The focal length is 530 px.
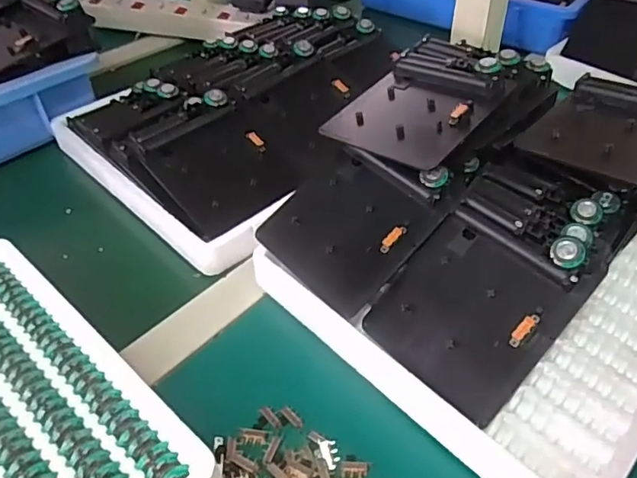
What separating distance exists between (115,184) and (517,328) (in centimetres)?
38.6

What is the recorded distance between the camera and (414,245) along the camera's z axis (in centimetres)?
38.0

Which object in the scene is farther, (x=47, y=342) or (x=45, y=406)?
(x=47, y=342)

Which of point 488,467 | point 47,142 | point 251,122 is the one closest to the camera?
point 488,467

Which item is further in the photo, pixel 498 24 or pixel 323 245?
pixel 498 24

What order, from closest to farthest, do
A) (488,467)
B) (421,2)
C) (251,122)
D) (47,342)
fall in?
(488,467) → (47,342) → (251,122) → (421,2)

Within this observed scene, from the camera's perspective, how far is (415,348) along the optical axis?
355mm

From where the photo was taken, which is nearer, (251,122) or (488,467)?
(488,467)

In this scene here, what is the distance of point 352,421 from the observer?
35.5 centimetres

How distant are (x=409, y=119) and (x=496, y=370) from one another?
20.3 centimetres

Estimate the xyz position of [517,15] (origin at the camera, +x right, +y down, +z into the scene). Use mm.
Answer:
(278, -311, 711)

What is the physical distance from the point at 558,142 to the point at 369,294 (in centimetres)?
19.4

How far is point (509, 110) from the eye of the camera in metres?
0.429

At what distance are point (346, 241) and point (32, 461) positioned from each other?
0.231m

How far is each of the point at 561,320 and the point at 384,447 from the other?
138 millimetres

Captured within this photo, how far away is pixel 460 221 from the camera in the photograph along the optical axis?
379 millimetres

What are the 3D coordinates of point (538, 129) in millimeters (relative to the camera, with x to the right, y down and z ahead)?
(180, -89, 418)

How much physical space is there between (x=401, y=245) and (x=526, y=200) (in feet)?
0.332

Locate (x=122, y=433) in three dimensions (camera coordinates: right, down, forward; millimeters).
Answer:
(-112, 112, 320)

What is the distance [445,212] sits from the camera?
38.4 cm

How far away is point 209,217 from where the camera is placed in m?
0.455

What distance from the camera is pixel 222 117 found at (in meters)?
0.510

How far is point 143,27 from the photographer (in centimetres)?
78.0
